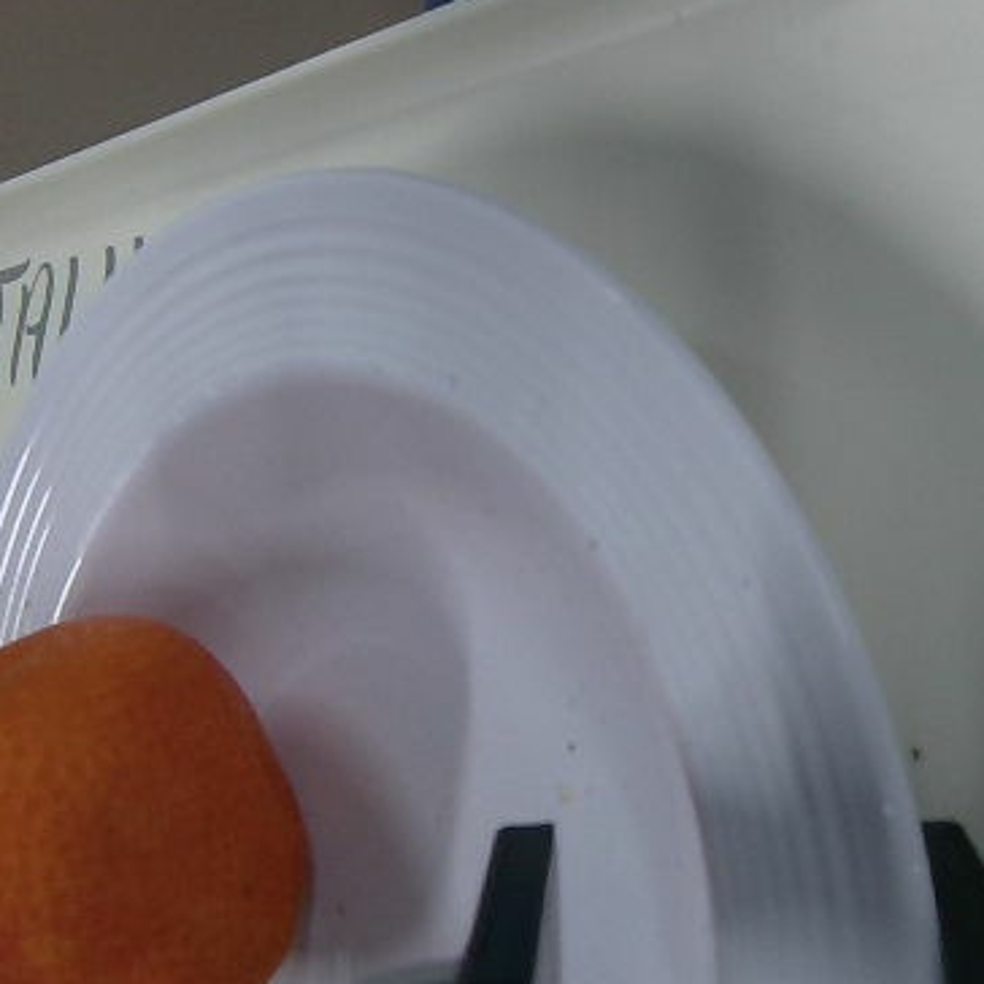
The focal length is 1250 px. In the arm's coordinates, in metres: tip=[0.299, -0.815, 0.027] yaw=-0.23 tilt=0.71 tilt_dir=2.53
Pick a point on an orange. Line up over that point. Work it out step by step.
Orange: at (60, 847)
Where the gripper would land: (728, 904)
Gap right in the image: about -0.071 m
Gap up in the image: about 0.008 m
Image right, in the arm's axes = (cos(yaw), sin(yaw)) = (cos(-0.23), sin(-0.23)) = (0.974, -0.228)
Image up, in the arm's axes = (-sin(yaw), cos(yaw)) = (0.228, 0.974)
Move = gap right * image right + gap up * image up = -0.071 * (0.974, -0.228) + 0.008 * (0.228, 0.974) = (-0.067, 0.024) m
Goal = tip + move = (0.299, -0.815) + (-0.067, 0.024) = (0.232, -0.791) m
Distance to move = sqrt((-0.067)^2 + 0.024^2) = 0.071 m
Lined up before the move (within 0.02 m)? 0.071 >= 0.02, so no
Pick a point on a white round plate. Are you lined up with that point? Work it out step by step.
White round plate: at (360, 436)
Where the gripper would land: (728, 904)
Gap right in the image: about -0.043 m
Gap up in the image: about 0.063 m
Image right, in the arm's axes = (cos(yaw), sin(yaw)) = (cos(-0.23), sin(-0.23)) = (0.974, -0.228)
Image up, in the arm's axes = (-sin(yaw), cos(yaw)) = (0.228, 0.974)
Move = gap right * image right + gap up * image up = -0.043 * (0.974, -0.228) + 0.063 * (0.228, 0.974) = (-0.028, 0.071) m
Goal = tip + move = (0.299, -0.815) + (-0.028, 0.071) = (0.271, -0.744) m
Distance to move = sqrt((-0.028)^2 + 0.071^2) = 0.076 m
Lined up (within 0.02 m)? 0.076 >= 0.02, so no
